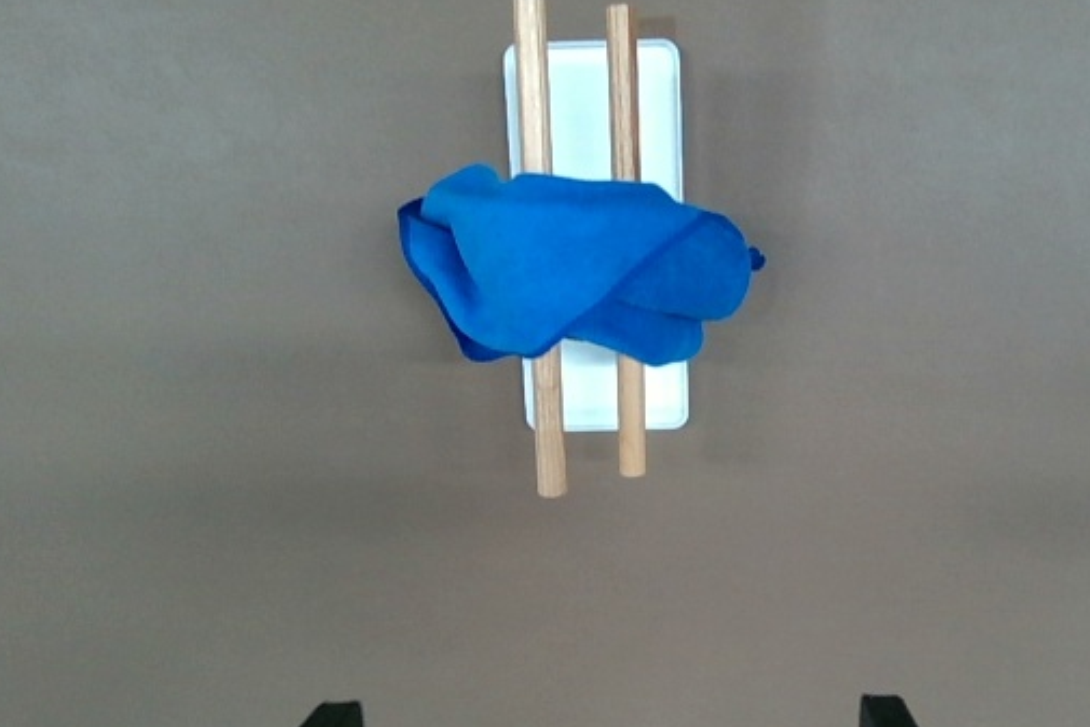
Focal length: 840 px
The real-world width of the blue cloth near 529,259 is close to 75 mm.
